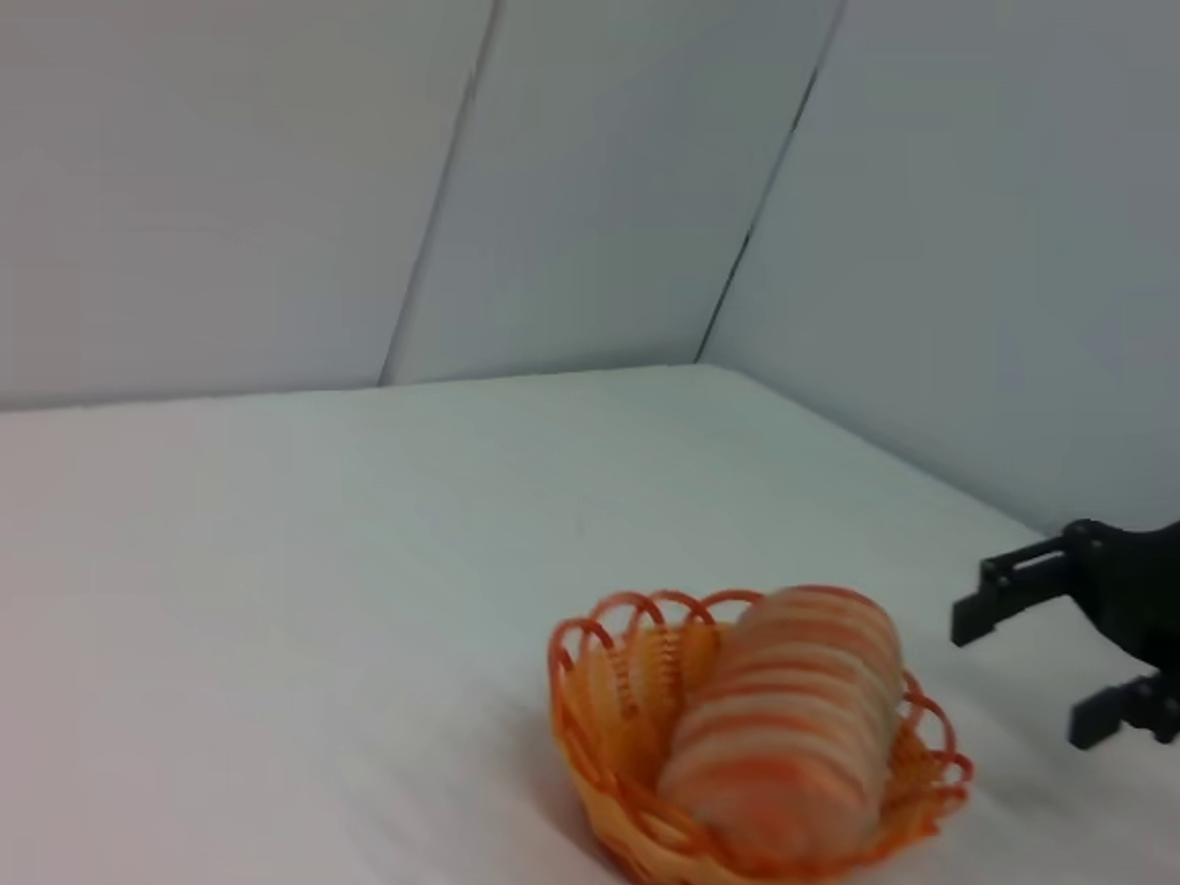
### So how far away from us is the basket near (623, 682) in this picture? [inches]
About 16.1 in.

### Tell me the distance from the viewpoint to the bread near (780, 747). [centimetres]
About 35.7 cm.

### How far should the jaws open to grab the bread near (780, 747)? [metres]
About 0.062 m.

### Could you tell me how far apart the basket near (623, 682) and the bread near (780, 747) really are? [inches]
About 2.7 in.

